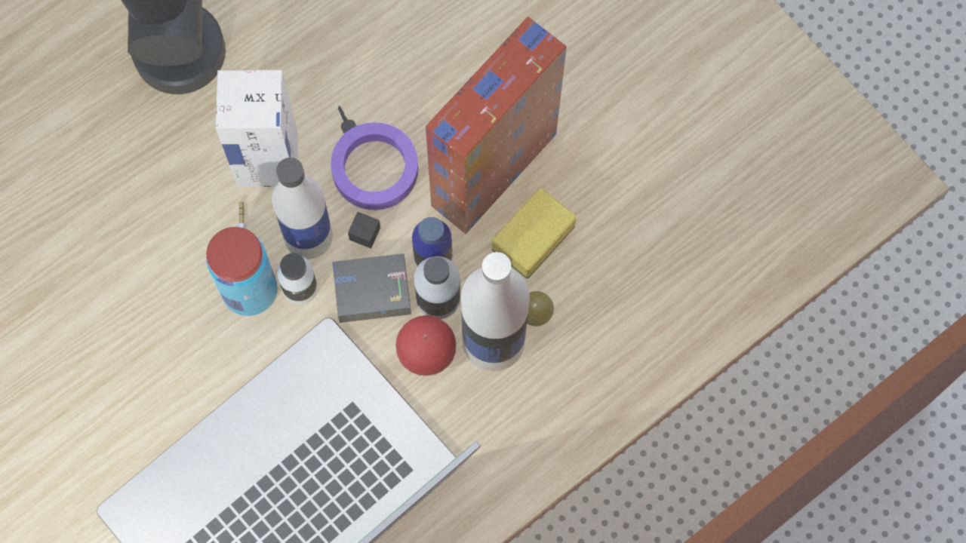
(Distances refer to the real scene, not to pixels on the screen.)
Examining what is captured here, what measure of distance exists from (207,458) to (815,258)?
0.776 m

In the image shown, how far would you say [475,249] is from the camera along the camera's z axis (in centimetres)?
217.3

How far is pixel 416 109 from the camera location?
2.227m

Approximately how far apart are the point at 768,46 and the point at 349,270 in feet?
2.006

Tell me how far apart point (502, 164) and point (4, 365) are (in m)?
0.647

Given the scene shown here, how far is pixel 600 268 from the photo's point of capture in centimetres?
216.6

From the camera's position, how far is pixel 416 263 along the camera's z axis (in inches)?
84.90

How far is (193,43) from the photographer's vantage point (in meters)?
2.110

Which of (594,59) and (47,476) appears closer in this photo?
(47,476)

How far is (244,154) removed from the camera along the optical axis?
2087mm

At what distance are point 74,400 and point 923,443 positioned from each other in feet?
4.342

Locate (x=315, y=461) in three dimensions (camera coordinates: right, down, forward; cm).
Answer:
(-19.8, 22.4, 207.9)

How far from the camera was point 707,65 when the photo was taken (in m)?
2.248

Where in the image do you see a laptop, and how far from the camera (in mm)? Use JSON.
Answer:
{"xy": [290, 458], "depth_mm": 2080}

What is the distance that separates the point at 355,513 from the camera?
6.763 ft

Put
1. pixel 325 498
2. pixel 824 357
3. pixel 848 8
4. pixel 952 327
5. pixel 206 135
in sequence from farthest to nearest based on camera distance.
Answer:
pixel 848 8, pixel 824 357, pixel 206 135, pixel 325 498, pixel 952 327

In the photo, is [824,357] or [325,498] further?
[824,357]

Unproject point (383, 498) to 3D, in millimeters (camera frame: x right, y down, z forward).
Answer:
(-117, 266, 2068)
